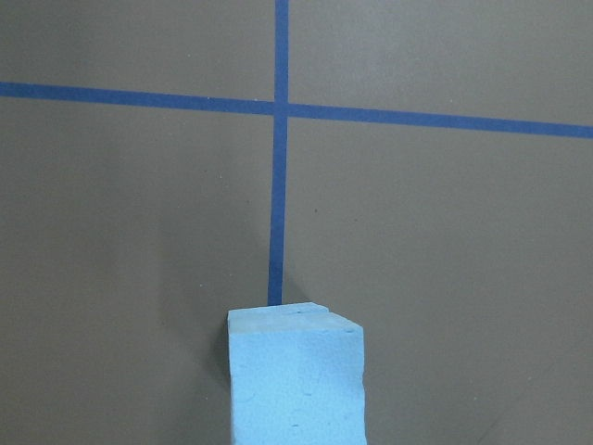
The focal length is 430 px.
How far into the scene is pixel x=485, y=294, counting from the camera?
A) 0.58 m
B) 0.32 m
B
How far into the scene is pixel x=335, y=264, counting from the camera?
A) 0.31 m
B) 1.30 m
C) 0.15 m
D) 0.63 m
A
How far into the scene is pixel x=481, y=274, counting from the camera?
A) 0.32 m
B) 0.57 m
C) 1.02 m
A
How far into the scene is pixel x=42, y=17, counting from the camera?
A) 0.20 m
B) 0.29 m
C) 0.43 m
D) 0.14 m
B
How far into the scene is pixel x=97, y=296, counting from the camera?
A) 0.28 m
B) 0.43 m
C) 0.12 m
D) 0.19 m
A
How far into the scene is pixel x=77, y=254, counting from the camera?
A) 0.28 m
B) 0.14 m
A
